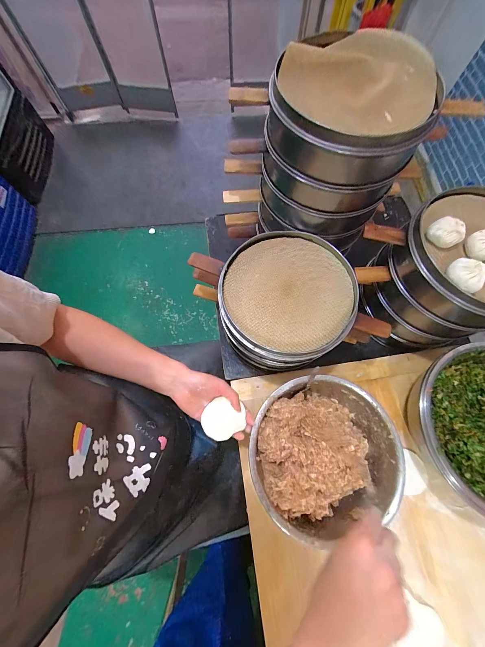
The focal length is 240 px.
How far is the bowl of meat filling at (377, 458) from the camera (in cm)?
46.4
